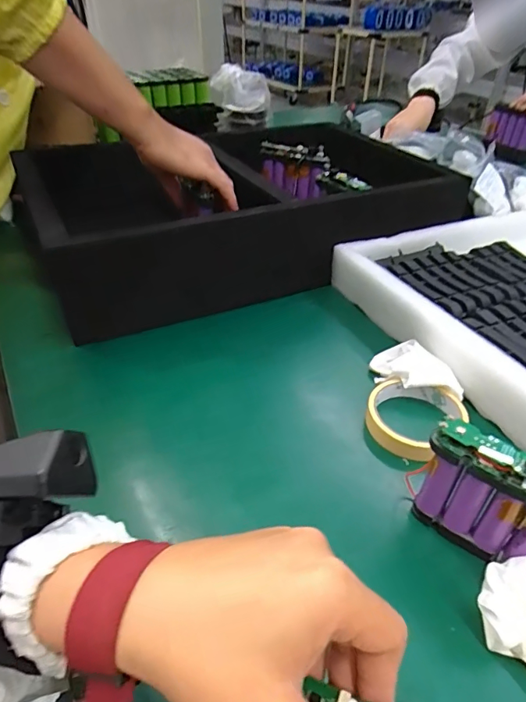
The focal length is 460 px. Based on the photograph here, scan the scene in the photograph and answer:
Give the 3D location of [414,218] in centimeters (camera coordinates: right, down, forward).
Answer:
(20.0, -17.3, 62.0)

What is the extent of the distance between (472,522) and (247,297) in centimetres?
43.8

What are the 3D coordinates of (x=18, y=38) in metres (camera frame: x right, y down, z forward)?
(-0.227, -0.288, 0.454)

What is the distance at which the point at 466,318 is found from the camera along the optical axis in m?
0.497

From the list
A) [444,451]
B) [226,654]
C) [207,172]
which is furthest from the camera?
[207,172]

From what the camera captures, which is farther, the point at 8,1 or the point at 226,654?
the point at 8,1

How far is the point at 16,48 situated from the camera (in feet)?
1.531

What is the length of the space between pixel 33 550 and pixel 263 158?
75.3 centimetres

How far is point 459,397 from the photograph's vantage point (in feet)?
1.427

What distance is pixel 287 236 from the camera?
601 mm

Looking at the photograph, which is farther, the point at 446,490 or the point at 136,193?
the point at 136,193

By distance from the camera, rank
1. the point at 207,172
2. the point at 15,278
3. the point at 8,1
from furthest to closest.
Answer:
the point at 15,278
the point at 207,172
the point at 8,1

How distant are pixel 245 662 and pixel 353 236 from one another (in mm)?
543

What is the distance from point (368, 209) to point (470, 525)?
40.7 cm

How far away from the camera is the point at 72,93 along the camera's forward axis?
19.89 inches

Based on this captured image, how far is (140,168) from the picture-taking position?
0.745 meters

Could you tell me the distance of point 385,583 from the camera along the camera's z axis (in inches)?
13.23

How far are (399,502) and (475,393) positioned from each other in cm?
13.5

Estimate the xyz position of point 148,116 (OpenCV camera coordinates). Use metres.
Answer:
(-0.131, -0.267, 0.554)

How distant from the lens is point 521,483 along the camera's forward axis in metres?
0.274

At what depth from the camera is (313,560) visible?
170mm

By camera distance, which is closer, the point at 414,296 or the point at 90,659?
the point at 90,659

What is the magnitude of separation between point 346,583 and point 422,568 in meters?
0.203
